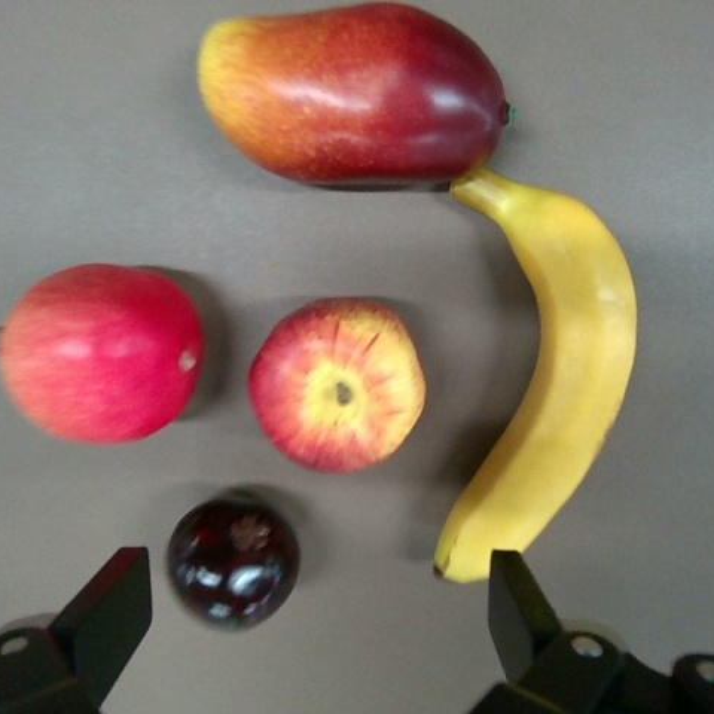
will need to grip the small dark glossy fruit at (234, 561), how wide is it
In centimetres, please. Round it.
Answer: ~6 cm.
Depth estimate for the small dark glossy fruit at (234, 561), please. In centimetres, please. Round it.
Answer: ~25 cm.
